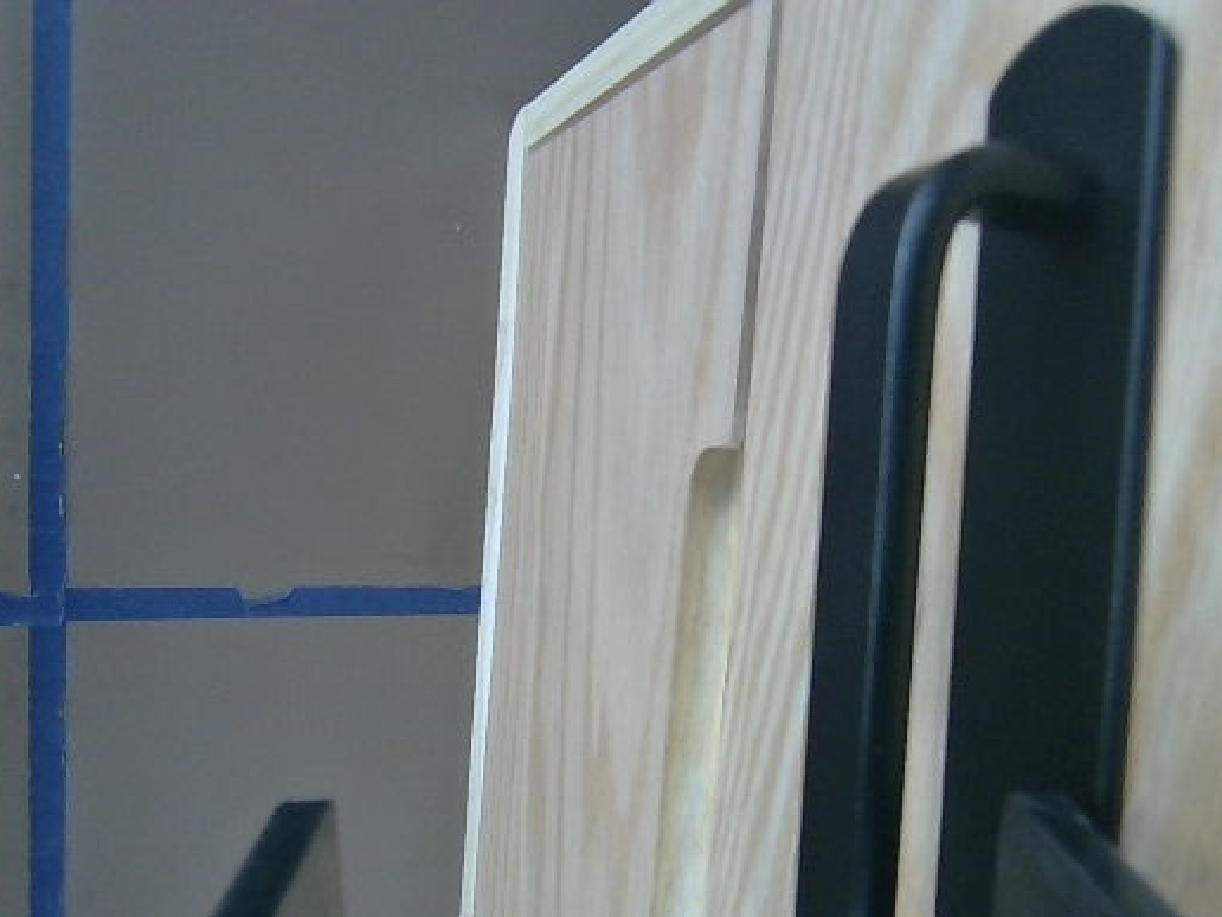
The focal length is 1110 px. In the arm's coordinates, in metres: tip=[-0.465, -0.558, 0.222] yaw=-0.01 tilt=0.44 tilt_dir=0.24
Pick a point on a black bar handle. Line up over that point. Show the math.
Black bar handle: at (867, 714)
Where the gripper would land: (358, 624)
Gap right in the image ≈ 0.009 m
Gap up in the image ≈ 0.024 m (measured parallel to the ground, though from here the point appears below the landing spot)
Image right, in the arm's axes = (cos(yaw), sin(yaw)) = (cos(-0.01), sin(-0.01)) = (1.000, -0.010)
Image up, in the arm's axes = (-sin(yaw), cos(yaw)) = (0.010, 1.000)
Move = gap right × image right + gap up × image up = 0.009 × (1.000, -0.010) + 0.024 × (0.010, 1.000) = (0.009, 0.024) m
Target = tip + move = (-0.465, -0.558) + (0.009, 0.024) = (-0.456, -0.534) m
Distance to move = √(0.009² + 0.024²) = 0.026 m
Lined up already (within 0.02 m)? 0.026 ≥ 0.02, so no
